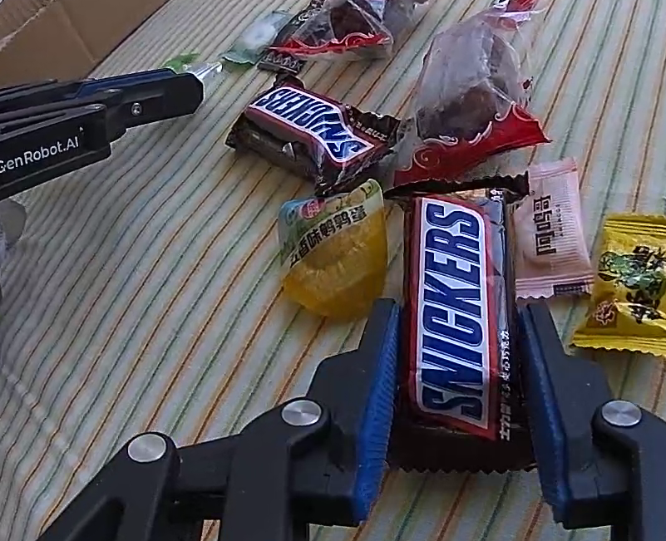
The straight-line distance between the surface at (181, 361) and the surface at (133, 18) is 10.7 inches.
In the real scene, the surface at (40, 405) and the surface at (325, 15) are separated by 7.8 inches, point to point.
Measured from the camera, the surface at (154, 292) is 7.2 inches away.
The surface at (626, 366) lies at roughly 4.4 inches from the camera.
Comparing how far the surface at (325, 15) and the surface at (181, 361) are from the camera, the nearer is the surface at (181, 361).
